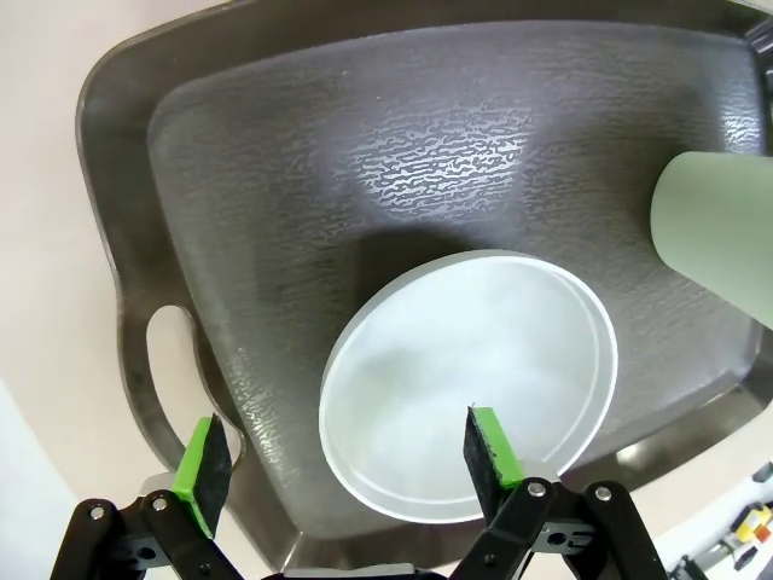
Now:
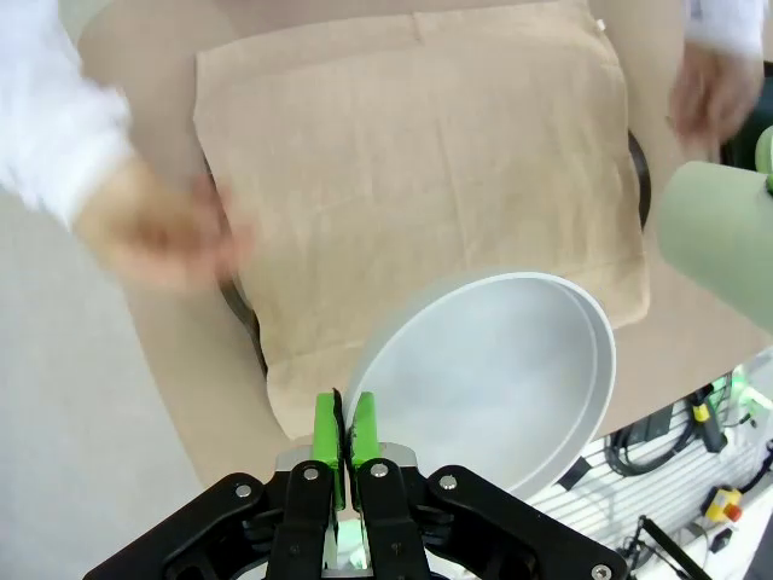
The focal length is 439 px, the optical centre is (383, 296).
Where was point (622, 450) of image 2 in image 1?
hidden
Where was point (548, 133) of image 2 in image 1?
[727, 148]
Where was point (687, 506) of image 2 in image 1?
[720, 528]
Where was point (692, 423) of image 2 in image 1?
hidden
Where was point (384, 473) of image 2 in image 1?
on the gripper
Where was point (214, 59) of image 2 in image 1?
out of view
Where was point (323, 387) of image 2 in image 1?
hidden
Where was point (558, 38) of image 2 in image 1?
out of view
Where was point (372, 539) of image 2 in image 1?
on the gripper
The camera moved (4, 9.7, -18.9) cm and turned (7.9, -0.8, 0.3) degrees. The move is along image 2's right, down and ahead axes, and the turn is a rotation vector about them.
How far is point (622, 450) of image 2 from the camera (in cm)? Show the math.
Same point in image 1: hidden, so can't triangulate
Depth ≈ 65.5 cm
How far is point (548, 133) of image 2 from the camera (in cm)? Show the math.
Same point in image 1: (727, 148)
Lens distortion: too large to triangulate
Depth ≈ 38.3 cm
